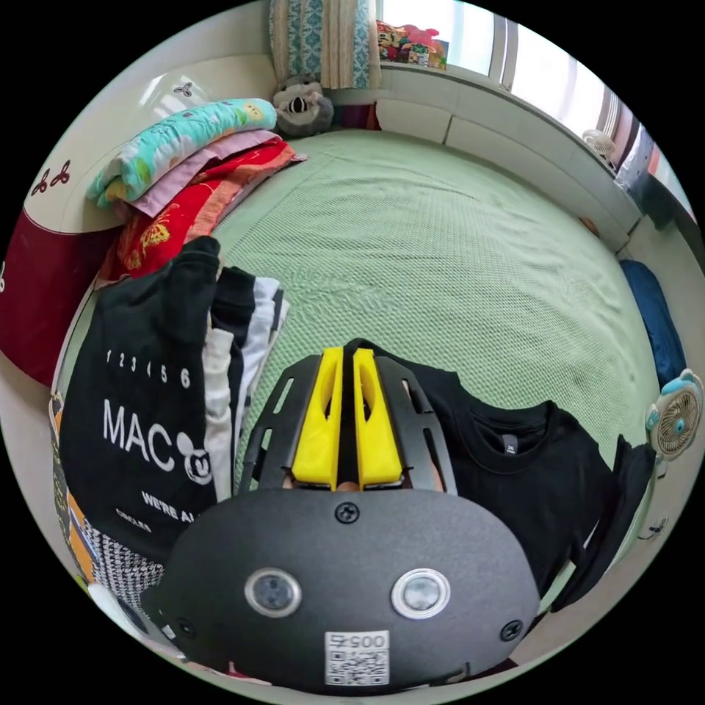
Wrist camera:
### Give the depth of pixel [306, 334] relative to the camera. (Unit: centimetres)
22.9 centimetres

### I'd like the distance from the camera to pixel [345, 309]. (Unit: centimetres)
24.1 centimetres

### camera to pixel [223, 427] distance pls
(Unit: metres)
0.132 metres

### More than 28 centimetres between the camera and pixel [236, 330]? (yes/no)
no

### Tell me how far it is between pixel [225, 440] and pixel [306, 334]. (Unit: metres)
0.139 metres

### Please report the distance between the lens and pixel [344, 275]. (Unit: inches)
10.3 inches

